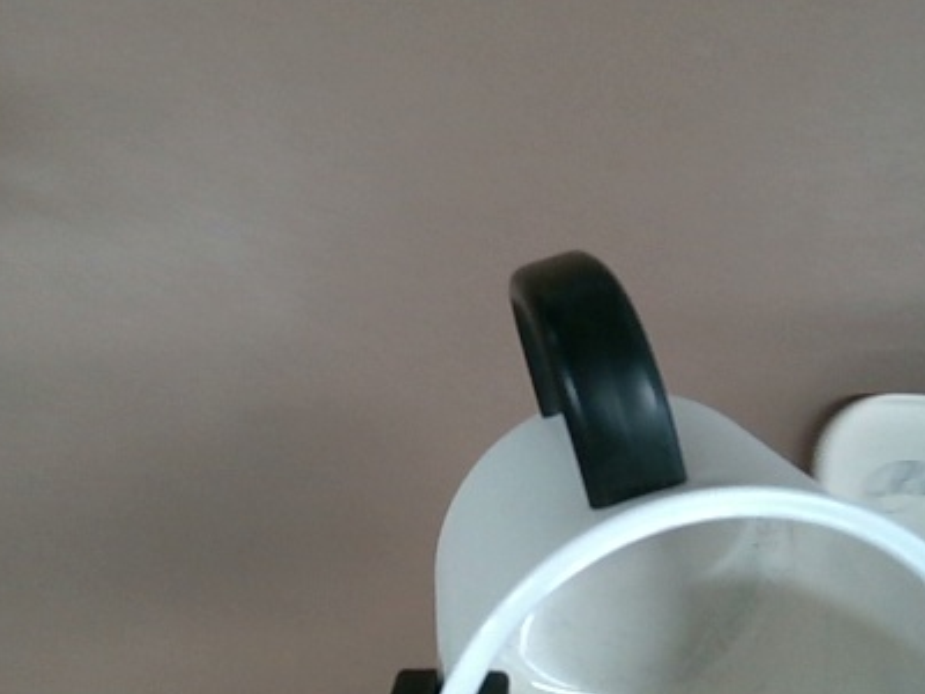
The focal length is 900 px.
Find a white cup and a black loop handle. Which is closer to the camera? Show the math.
White cup: pixel (731, 637), depth ≈ 21.7 cm
Black loop handle: pixel (593, 368), depth ≈ 13.7 cm
Comparison: 13.7 < 21.7
Answer: black loop handle
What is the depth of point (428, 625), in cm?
47.6
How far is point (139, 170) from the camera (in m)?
0.446
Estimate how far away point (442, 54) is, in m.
0.433
